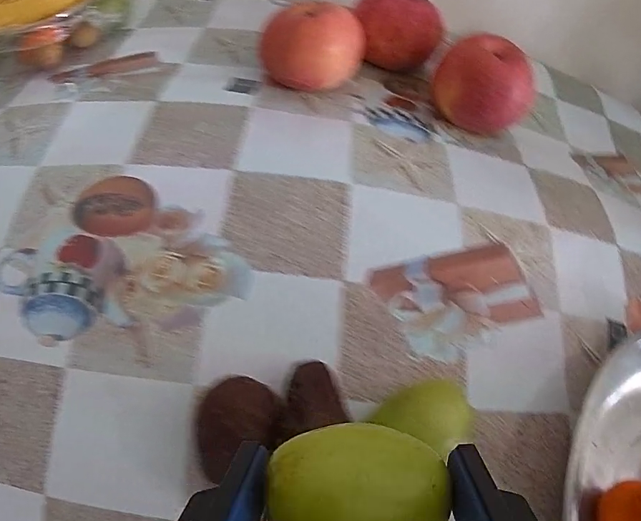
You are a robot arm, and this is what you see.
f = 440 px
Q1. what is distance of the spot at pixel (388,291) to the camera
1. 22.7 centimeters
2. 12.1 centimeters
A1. 1

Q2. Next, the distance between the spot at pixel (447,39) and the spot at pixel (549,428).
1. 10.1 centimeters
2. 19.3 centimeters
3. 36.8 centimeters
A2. 3

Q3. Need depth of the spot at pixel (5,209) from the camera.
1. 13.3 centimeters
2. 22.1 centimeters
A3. 2

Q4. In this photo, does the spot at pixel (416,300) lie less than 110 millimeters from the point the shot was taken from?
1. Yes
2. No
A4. 2

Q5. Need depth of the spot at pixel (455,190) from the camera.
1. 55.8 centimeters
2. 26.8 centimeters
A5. 2

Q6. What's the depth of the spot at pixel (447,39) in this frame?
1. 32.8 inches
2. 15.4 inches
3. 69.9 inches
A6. 2

